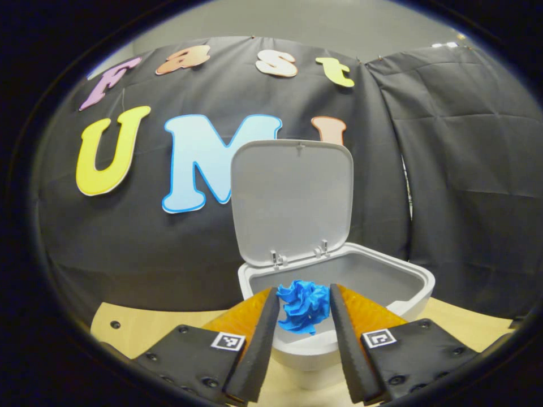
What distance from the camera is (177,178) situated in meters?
0.472

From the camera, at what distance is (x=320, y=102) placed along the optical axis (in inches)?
27.90

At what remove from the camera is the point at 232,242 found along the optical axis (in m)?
0.508

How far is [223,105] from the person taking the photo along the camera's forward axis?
1.794 ft

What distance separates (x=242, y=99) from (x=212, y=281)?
2.331 feet

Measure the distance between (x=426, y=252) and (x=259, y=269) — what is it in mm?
810

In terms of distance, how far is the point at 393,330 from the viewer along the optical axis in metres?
0.047

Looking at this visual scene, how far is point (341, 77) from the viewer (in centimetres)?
76.8

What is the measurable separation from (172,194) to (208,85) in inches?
18.67

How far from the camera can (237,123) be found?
1.886 feet

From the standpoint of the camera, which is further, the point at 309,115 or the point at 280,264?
the point at 309,115

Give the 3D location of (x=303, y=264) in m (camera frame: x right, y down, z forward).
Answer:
(0.051, 0.116, 0.281)

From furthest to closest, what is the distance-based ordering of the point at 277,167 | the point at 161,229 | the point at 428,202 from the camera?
the point at 428,202 > the point at 161,229 > the point at 277,167

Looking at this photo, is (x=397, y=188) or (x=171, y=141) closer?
(x=171, y=141)

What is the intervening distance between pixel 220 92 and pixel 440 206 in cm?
110.4

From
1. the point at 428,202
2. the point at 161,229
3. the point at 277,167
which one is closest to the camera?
the point at 277,167

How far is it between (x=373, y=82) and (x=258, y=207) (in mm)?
1343

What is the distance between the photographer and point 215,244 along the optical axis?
495 mm

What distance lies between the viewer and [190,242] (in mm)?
472

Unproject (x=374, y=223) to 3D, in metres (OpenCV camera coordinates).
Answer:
(0.506, 0.109, 0.787)

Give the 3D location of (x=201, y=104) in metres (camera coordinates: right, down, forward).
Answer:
(-0.263, -0.392, 0.518)

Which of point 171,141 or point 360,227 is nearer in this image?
point 171,141

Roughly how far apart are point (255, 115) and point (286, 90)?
22.2cm
